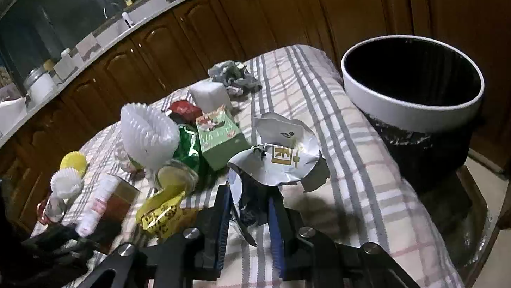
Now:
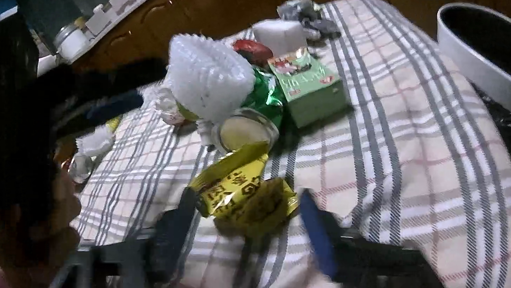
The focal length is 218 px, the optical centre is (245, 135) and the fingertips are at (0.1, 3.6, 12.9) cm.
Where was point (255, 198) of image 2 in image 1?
[174, 219]
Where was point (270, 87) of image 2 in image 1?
[191, 142]
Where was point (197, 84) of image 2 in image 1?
[138, 144]
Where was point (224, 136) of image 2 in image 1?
[160, 180]
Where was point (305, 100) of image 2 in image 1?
[214, 151]
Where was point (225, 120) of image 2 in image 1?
[159, 169]
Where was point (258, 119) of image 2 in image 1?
[181, 168]
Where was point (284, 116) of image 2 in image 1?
[202, 163]
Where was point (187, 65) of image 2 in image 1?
[131, 129]
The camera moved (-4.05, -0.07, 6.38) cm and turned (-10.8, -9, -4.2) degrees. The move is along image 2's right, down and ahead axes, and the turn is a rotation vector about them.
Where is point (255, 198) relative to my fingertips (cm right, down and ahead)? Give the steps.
Same point in image 1: (174, 219)
Lens distortion: too large to triangulate
Depth ≈ 12.2 cm
Right of the camera ≈ 0.6 cm
Down from the camera ≈ 3.7 cm
Offset = (right, down, depth) - fingertips = (0.6, 3.7, 12.2) - (0.1, 3.6, 12.9) = (0.5, 0.1, -0.7) cm
Between the fingers? yes
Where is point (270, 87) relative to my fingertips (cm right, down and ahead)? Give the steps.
Same point in image 1: (191, 142)
Lens distortion: small
With the camera's turn undone = (191, 142) rotated by (10.8, 9, 4.2) degrees = (227, 98)
Parallax in x = 227 - 270 = -43 px
Pixels from centre = 227 - 245 = -18 px
Depth = (focal length · move right - pixels from centre · move ahead) / parallax = (218 · (-4.05) - (-18) · 6.38) / (-43) = (-882.9 - (-114.84)) / (-43) = -768.06 / (-43) = 17.9 cm
Right of the camera = (x - centre x) · depth / focal length = (270 - 245) · 17.9 / 218 = 2.1 cm
Down from the camera = (y - centre y) · depth / focal length = (87 - 135) · 17.9 / 218 = -3.9 cm
Offset = (right, down, depth) - fingertips = (2.1, -3.9, 17.9) - (0.1, 3.6, 12.9) = (2.0, -7.5, 5.0) cm
Between the fingers? no
